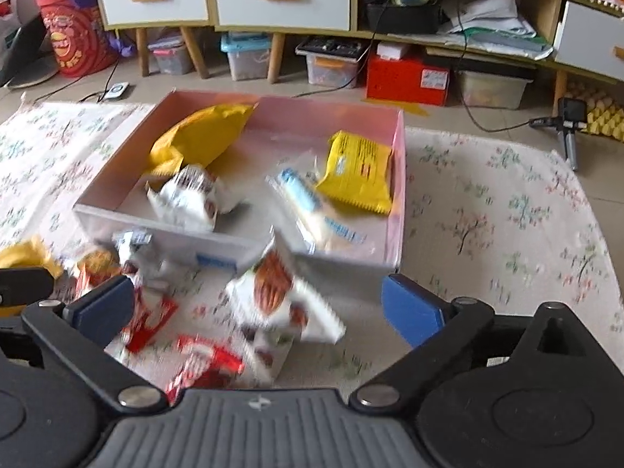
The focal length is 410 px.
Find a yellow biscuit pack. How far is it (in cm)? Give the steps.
Position in the image: (356, 171)
Edges: (327, 161), (388, 181)
Size in the image = sqrt((388 - 327)**2 + (181 - 161)**2) = 64 px
Physical size ~ 5.6 cm
Depth = focal length * physical size / size in the image = 410 * 5.6 / 64 = 35.9 cm
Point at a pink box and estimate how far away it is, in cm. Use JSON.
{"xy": [283, 127], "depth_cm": 42.2}
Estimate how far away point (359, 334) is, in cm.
25.2
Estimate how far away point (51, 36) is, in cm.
127.6
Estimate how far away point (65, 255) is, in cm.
32.8
